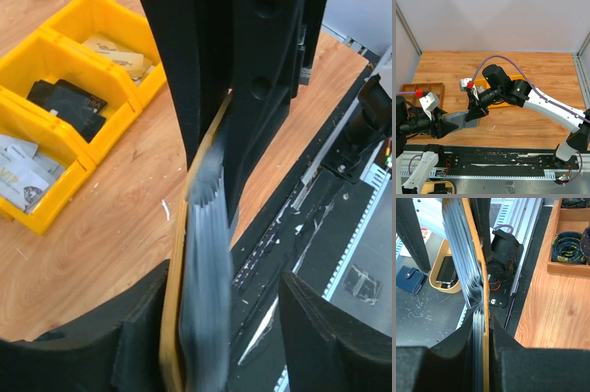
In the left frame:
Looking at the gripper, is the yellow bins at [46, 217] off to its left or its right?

left

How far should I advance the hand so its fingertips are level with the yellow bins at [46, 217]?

18 cm

